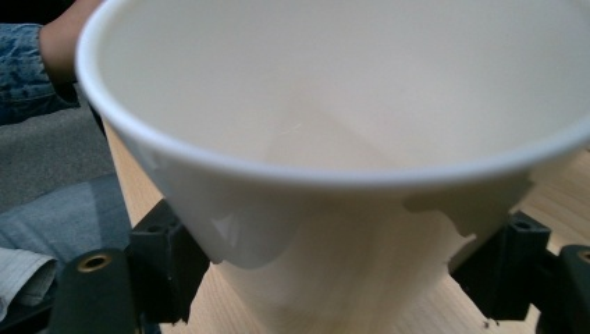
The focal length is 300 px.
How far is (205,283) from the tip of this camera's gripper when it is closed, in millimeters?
103

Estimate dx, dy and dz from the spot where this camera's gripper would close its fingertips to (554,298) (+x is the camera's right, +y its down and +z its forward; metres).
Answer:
(0.047, 0.022, -0.048)

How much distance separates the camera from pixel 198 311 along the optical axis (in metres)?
0.162

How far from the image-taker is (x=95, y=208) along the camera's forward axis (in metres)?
0.318

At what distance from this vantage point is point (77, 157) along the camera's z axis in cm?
124.3

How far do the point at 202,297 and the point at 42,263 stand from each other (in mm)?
168

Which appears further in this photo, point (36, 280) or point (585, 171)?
point (36, 280)

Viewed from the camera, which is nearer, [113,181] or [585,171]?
[585,171]

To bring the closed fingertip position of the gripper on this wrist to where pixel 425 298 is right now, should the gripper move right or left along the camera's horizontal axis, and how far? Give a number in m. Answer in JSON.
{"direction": "right", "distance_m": 0.062}

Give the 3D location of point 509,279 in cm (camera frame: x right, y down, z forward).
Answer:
(5.0, 2.6, 7.0)

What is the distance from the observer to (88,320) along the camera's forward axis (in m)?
0.049

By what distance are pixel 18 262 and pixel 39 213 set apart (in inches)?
3.26

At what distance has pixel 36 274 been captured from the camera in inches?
9.94

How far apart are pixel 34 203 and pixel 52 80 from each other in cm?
13.3

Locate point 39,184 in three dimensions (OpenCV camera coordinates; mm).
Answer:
(-982, 68, 1156)

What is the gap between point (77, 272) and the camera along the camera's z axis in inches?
2.37

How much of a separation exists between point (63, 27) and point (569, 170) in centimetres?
45.5

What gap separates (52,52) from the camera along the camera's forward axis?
0.294 m

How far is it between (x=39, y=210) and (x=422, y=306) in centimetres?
36.4

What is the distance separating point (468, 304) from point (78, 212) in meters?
0.352

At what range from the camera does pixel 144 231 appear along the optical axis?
0.068m

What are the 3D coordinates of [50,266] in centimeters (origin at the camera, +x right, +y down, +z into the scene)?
(-21.0, 8.6, 25.8)

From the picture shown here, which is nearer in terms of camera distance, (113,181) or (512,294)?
(512,294)

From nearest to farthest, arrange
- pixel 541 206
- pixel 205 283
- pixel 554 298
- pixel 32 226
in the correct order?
pixel 554 298
pixel 205 283
pixel 541 206
pixel 32 226

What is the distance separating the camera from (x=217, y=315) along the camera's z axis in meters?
0.160

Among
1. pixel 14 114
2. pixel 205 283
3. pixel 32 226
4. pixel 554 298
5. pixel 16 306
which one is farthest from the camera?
pixel 14 114

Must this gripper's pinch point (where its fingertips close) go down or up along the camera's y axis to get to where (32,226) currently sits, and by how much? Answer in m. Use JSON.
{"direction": "down", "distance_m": 0.052}
